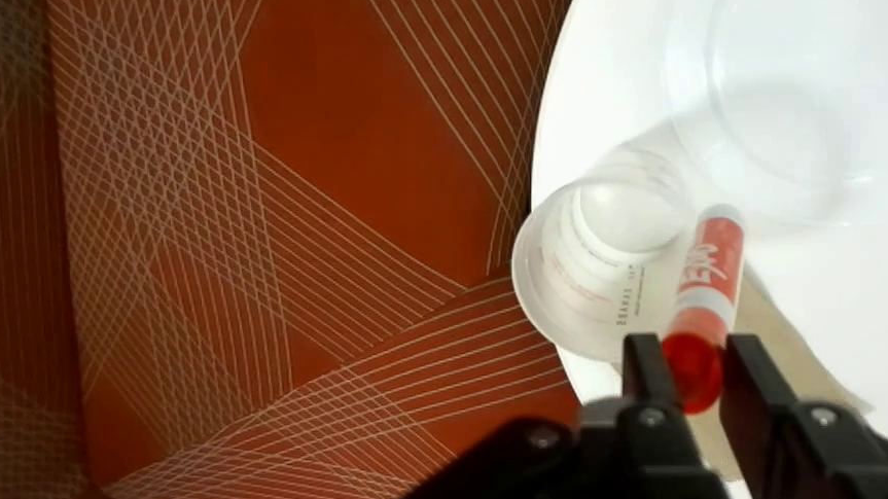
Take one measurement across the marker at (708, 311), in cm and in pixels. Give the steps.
Actual size ~ 1.5 cm
Endpoints: (675, 306), (734, 316)
Apparent size = sqrt((734 - 675)**2 + (316 - 306)**2) = 60 px
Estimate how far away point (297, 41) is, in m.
0.717
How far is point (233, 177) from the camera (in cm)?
78.9
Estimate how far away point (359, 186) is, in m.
0.775
